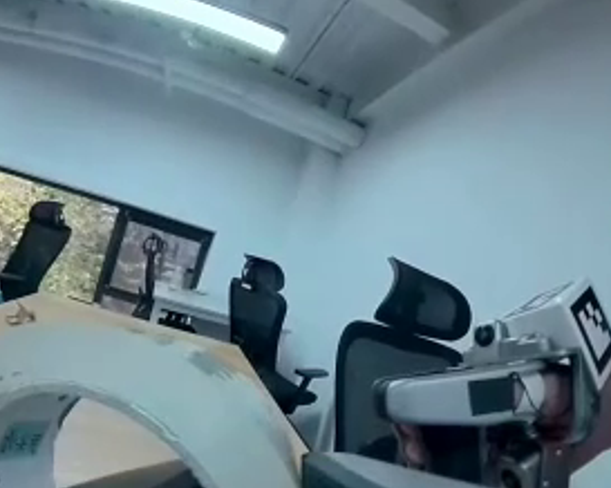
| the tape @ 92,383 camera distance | 2.7in |
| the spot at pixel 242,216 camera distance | 116.8in |
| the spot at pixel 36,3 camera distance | 76.3in |
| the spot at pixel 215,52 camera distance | 99.2in |
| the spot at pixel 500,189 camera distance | 51.8in |
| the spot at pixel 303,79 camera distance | 114.2in |
